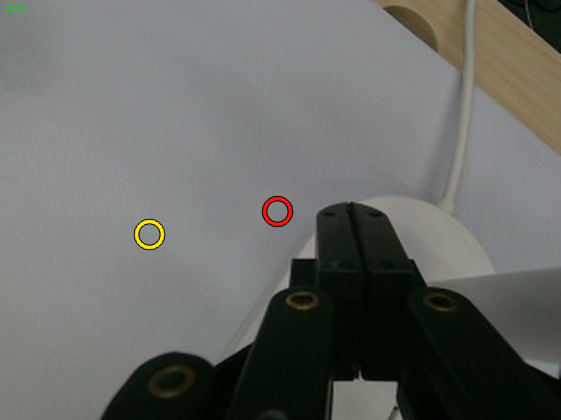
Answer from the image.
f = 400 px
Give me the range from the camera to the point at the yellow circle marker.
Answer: Approximately 18.6 cm.
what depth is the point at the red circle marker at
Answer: About 19.9 cm from the camera.
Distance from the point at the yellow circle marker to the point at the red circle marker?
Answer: Around 6.0 cm.
